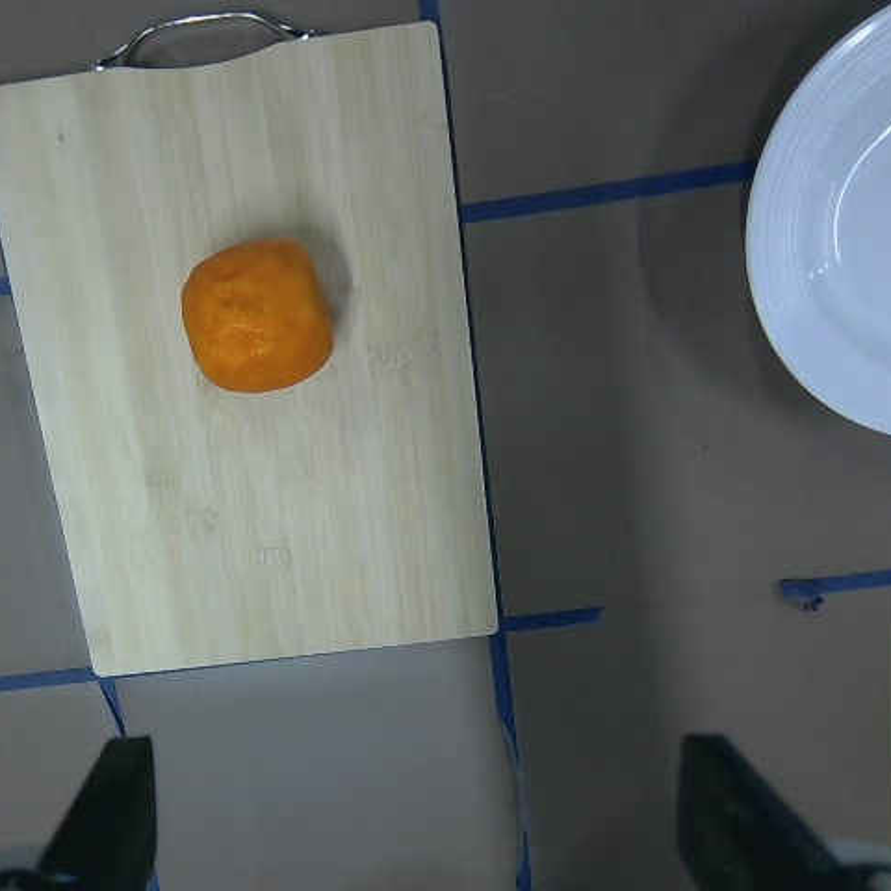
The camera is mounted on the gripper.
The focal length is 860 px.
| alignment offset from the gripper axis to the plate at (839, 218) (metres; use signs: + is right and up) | [+0.239, +0.143] |
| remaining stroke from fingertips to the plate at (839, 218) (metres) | 0.299 |
